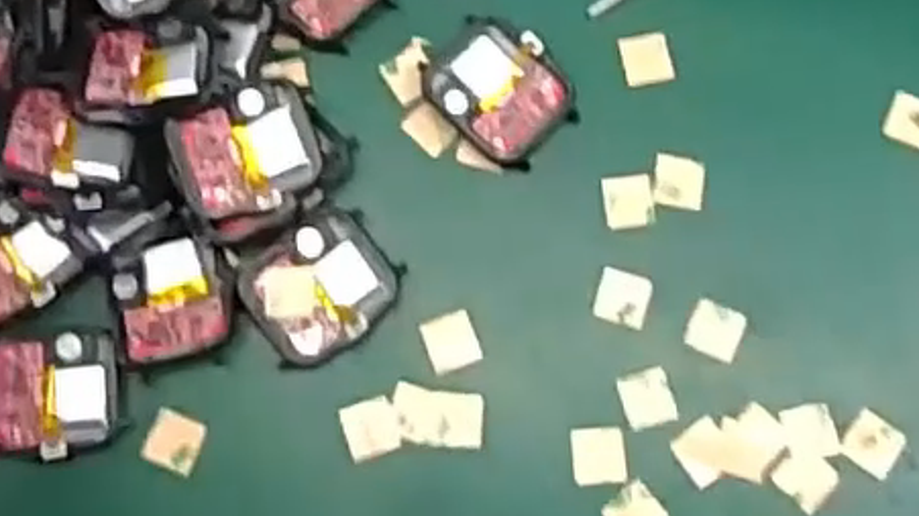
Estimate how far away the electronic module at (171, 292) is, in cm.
38.6
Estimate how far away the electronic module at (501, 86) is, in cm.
40.3
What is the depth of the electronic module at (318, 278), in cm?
38.7
